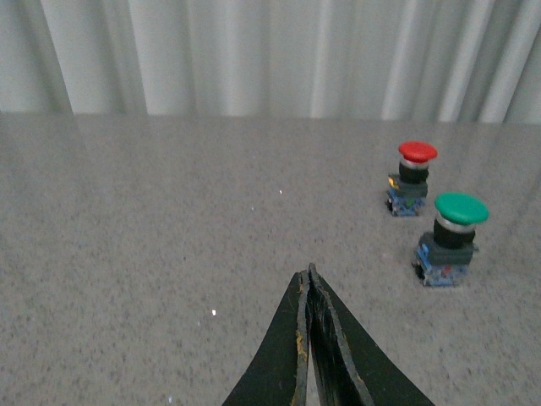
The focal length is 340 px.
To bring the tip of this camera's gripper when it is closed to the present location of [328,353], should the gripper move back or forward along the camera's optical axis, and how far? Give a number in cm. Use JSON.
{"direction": "back", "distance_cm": 2.7}

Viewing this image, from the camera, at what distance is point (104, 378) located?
0.705ft

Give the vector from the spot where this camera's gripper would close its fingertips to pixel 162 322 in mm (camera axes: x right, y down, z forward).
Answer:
(-89, 64, 150)

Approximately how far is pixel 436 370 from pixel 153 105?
2.059 feet

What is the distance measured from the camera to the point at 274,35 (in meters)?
0.61

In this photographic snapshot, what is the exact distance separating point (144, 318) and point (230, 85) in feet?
1.61

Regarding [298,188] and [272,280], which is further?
[298,188]

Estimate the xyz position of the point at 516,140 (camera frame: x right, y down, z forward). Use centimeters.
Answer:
(42.8, -11.7, 57.9)

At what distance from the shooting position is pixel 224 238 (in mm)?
338

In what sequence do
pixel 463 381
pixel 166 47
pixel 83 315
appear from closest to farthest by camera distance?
1. pixel 463 381
2. pixel 83 315
3. pixel 166 47

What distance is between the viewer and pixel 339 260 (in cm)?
31.2

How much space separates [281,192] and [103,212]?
20.7 cm

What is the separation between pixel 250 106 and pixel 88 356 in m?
0.53

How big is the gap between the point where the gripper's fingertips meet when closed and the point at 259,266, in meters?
0.20

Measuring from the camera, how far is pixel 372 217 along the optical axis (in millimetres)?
373

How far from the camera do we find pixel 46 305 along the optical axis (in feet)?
0.87

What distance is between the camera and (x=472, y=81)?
25.07 inches

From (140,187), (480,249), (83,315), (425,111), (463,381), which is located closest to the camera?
(463,381)

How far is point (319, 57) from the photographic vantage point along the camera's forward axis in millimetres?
601

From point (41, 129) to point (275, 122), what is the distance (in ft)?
1.40

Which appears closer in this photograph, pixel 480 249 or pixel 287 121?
pixel 480 249

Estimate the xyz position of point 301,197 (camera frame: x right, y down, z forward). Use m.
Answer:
(0.037, -0.013, 0.406)

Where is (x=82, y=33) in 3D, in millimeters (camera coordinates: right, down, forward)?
(-336, -313, 598)

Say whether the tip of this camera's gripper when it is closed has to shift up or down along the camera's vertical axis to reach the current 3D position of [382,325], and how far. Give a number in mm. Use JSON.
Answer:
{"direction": "down", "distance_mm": 66}

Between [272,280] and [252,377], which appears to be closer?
[252,377]

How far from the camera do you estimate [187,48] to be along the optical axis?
0.62 meters

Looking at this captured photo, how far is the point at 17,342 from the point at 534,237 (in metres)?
0.47
